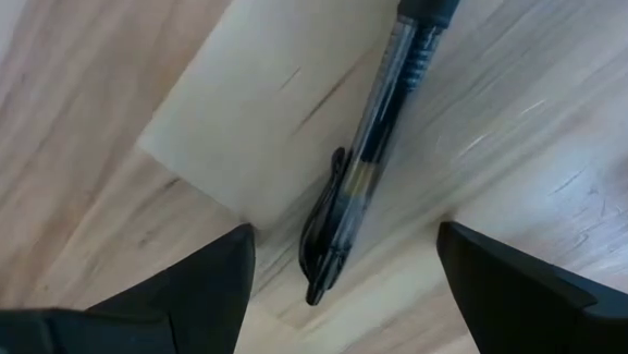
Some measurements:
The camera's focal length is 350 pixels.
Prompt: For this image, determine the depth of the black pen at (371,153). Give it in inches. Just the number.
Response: 3.2

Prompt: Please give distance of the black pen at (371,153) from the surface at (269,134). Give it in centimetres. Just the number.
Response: 2.5

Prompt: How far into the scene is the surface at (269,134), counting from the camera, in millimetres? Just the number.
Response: 86

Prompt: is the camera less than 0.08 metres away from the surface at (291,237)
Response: no

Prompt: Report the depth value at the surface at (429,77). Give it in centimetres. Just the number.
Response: 7.6

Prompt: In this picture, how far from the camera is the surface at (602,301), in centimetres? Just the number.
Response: 5.9

